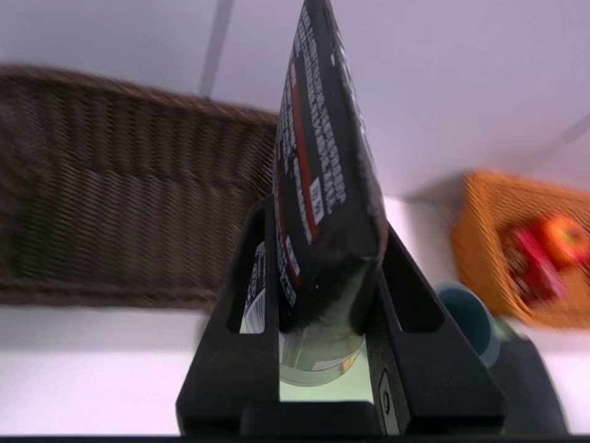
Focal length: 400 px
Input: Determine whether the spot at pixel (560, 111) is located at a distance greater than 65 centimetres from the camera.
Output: Nope.
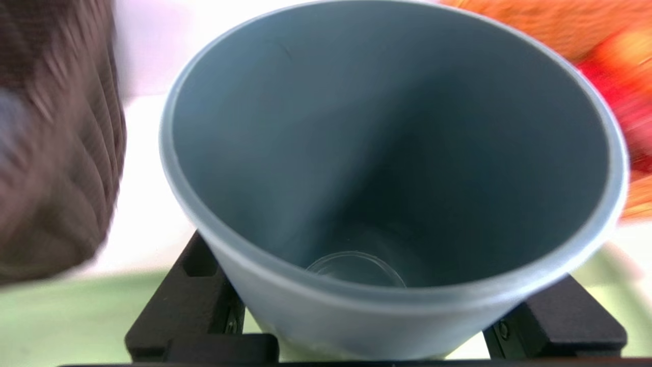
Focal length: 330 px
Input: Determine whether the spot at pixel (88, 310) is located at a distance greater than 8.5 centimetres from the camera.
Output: Yep.
